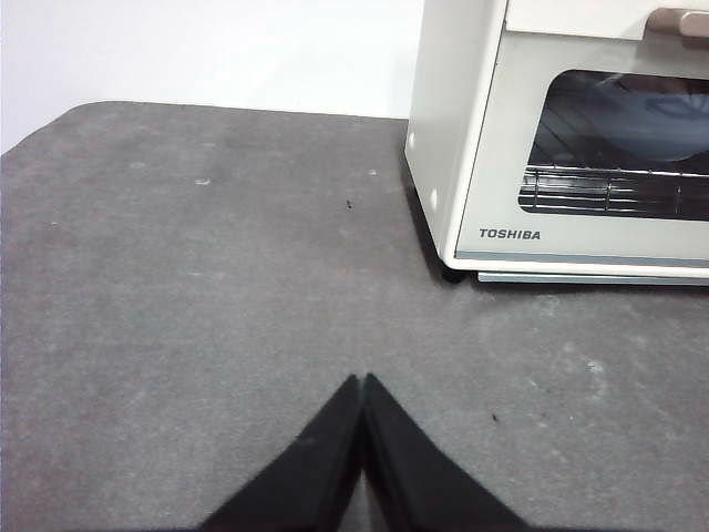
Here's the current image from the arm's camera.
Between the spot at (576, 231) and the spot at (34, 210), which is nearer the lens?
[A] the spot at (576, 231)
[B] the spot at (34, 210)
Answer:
A
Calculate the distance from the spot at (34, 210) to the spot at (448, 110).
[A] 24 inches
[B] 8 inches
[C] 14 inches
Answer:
C
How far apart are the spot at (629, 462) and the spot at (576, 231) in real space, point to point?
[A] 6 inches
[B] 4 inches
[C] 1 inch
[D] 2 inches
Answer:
A
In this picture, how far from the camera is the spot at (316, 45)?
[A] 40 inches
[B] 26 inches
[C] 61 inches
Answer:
B
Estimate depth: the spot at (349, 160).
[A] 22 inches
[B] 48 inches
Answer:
A
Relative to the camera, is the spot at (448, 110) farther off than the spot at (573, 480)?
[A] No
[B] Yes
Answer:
B
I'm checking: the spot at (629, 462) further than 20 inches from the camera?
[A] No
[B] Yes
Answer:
A
